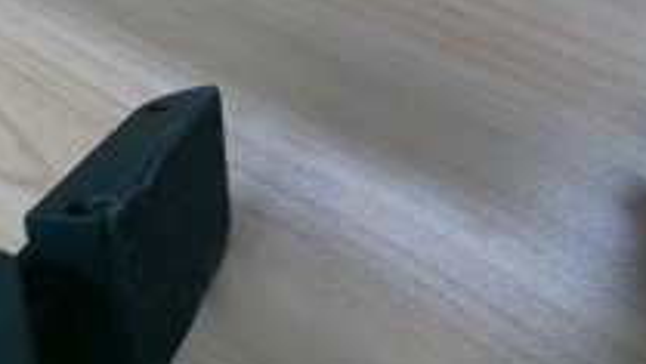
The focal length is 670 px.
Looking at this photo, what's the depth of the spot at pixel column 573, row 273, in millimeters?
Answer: Measured from the camera, the spot at pixel column 573, row 273 is 101 mm away.
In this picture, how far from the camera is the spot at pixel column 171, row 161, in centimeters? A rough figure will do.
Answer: From the lens, the spot at pixel column 171, row 161 is about 8 cm away.
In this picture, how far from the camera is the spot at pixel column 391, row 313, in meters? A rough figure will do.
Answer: Seen from the camera, the spot at pixel column 391, row 313 lies at a depth of 0.10 m.
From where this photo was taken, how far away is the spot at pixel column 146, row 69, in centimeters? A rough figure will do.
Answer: The estimated depth of the spot at pixel column 146, row 69 from the camera is 12 cm.
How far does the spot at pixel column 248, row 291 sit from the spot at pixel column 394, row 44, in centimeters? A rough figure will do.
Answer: The spot at pixel column 248, row 291 lies at a distance from the spot at pixel column 394, row 44 of about 5 cm.
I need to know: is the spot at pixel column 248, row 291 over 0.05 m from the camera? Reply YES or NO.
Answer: YES
